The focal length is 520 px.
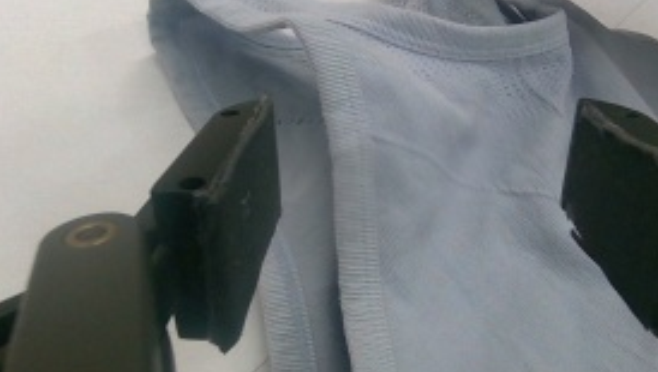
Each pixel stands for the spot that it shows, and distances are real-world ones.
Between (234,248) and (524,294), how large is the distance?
155 mm

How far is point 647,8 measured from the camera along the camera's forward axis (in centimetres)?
36.5

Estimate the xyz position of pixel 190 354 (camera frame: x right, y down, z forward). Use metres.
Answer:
(-0.042, 0.053, 0.168)

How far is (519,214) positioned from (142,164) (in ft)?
0.510

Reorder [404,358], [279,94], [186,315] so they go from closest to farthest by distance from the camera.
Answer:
[186,315] < [404,358] < [279,94]

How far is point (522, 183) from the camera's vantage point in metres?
0.228

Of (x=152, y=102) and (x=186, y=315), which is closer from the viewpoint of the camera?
(x=186, y=315)

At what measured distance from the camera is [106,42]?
0.750 ft

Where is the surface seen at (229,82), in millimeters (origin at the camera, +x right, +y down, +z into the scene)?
(-40, -43, 222)

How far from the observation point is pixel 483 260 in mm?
210

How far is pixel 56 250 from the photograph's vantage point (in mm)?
78

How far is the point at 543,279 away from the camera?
0.211m

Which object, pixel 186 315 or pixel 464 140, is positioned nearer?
pixel 186 315

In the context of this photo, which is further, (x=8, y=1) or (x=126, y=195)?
(x=8, y=1)

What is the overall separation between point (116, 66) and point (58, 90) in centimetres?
2.4

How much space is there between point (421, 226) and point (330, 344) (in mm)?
61

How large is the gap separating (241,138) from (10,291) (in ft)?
0.371

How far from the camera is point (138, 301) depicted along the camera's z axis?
0.067 metres

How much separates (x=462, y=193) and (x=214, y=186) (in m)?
0.156

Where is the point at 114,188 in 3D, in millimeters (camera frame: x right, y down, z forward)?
(-75, 1, 193)

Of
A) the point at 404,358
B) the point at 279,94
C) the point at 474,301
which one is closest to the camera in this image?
the point at 404,358

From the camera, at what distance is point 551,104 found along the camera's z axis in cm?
24.1

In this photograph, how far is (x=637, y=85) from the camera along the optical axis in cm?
29.0
